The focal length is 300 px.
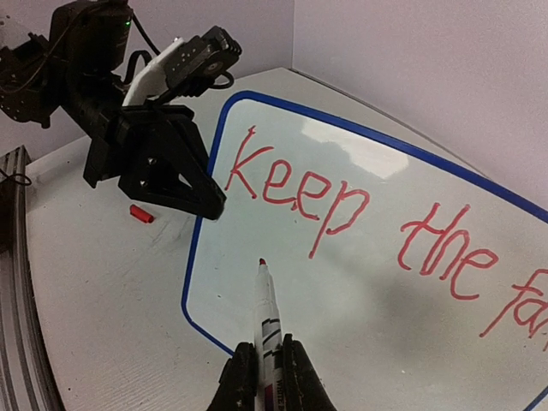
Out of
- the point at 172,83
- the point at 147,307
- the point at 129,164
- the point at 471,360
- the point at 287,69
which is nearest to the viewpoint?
the point at 471,360

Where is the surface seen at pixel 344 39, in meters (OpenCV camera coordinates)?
(0.189, -0.411, 0.626)

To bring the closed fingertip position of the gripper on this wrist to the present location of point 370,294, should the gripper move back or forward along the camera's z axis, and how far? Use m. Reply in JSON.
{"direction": "forward", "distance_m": 0.070}

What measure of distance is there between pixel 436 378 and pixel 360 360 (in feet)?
0.176

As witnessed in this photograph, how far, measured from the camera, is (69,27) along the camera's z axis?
16.6 centimetres

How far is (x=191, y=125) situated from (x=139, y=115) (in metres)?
0.045

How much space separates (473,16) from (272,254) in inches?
21.17

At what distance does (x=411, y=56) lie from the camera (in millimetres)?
508

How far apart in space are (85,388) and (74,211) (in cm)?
26.8

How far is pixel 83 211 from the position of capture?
0.390 meters

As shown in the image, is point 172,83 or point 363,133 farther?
point 172,83

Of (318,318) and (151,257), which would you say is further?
(151,257)

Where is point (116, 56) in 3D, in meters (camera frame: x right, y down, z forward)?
(-0.129, -0.129, 0.208)

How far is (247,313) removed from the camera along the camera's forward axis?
214mm

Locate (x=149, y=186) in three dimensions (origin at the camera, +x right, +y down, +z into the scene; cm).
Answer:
(-9.0, -1.6, 21.3)

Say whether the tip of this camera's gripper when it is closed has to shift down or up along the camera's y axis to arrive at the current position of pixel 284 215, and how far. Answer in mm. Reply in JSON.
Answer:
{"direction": "up", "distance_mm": 47}

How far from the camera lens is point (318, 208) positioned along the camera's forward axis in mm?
172

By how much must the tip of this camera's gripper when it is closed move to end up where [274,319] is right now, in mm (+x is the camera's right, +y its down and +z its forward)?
(0, -12, 6)

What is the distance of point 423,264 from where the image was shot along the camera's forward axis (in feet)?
0.477

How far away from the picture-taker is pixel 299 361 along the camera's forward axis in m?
0.076

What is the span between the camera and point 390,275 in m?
0.156

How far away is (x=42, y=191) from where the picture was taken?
423 mm

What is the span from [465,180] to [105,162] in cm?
22.5

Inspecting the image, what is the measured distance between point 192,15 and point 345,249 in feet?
2.099

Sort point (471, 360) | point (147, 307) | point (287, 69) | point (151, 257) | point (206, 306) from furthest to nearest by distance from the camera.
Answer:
point (287, 69), point (151, 257), point (147, 307), point (206, 306), point (471, 360)

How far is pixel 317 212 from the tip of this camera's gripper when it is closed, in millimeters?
96

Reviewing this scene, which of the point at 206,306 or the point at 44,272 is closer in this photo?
the point at 206,306
